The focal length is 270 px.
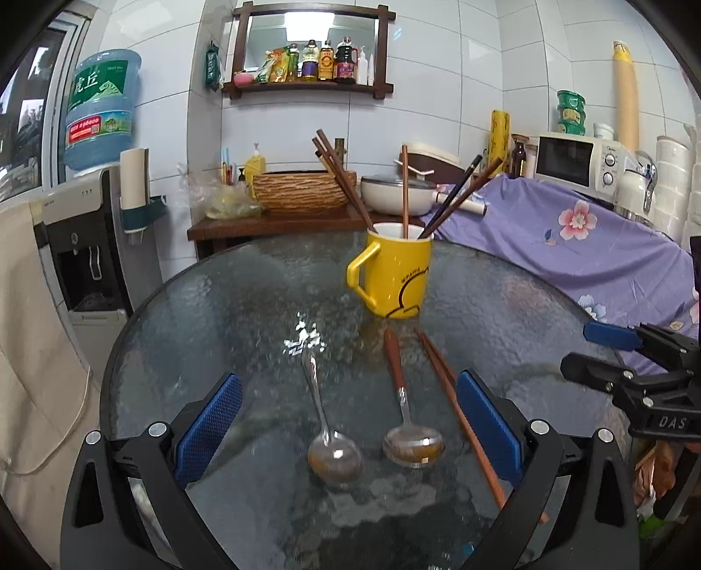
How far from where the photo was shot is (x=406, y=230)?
34.7 centimetres

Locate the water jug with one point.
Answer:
(103, 108)

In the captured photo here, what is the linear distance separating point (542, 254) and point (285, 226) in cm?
83.2

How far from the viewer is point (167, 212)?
747 mm

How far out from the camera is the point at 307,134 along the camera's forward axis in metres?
1.070

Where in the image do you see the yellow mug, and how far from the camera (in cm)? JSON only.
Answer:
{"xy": [397, 276], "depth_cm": 31.7}

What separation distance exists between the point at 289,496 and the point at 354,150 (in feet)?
4.258

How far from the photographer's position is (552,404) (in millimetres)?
205

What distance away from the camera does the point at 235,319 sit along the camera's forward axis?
328 millimetres

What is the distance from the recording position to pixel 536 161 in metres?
0.902

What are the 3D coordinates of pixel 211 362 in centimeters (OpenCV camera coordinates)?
(-14.8, 7.1, 25.3)

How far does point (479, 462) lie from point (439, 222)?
0.249 meters

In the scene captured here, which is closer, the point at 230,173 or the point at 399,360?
the point at 399,360

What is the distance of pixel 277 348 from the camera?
284 millimetres

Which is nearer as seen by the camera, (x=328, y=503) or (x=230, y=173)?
(x=328, y=503)

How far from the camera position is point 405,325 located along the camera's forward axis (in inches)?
13.17

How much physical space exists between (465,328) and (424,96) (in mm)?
1287

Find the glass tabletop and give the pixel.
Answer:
(210,316)

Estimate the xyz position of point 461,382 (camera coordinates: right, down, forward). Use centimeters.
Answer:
(4.8, 3.7, 10.4)

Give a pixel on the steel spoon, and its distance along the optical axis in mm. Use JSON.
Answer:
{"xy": [327, 421], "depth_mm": 204}

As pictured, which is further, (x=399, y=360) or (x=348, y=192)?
(x=348, y=192)

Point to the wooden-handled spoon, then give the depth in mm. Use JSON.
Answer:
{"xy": [405, 417], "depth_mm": 206}
